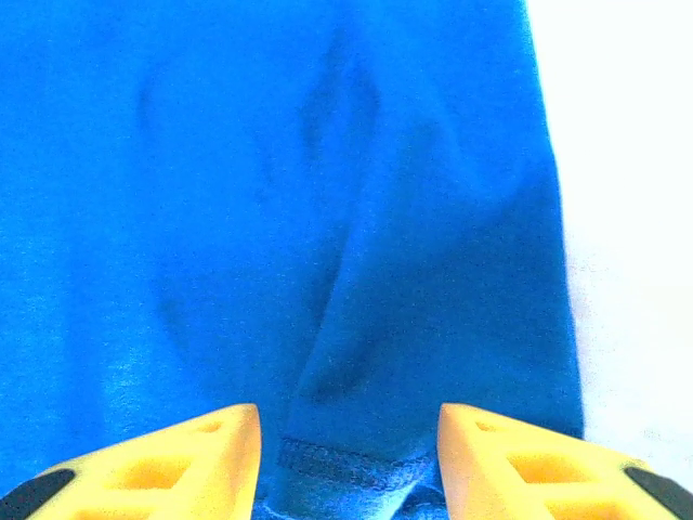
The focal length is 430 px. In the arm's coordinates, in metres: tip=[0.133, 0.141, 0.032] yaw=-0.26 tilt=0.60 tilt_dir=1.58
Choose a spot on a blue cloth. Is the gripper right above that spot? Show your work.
Blue cloth: at (285, 206)
Spot straight below the gripper: (363, 405)
Offset right in the image ≈ -0.023 m
Offset up in the image ≈ 0.057 m
Image right, in the arm's axes = (cos(yaw), sin(yaw)) = (cos(-0.26), sin(-0.26)) = (0.966, -0.257)
Image up, in the arm's axes = (-sin(yaw), cos(yaw)) = (0.257, 0.966)
Move = offset right × image right + offset up × image up = -0.023 × (0.966, -0.257) + 0.057 × (0.257, 0.966) = (-0.008, 0.061) m
New position = tip + move = (0.133, 0.141) + (-0.008, 0.061) = (0.125, 0.202) m
Length of the move = √((-0.008)² + 0.061²) = 0.062 m
Lined up (within 0.02 m)? 0.062 ≥ 0.02, so no
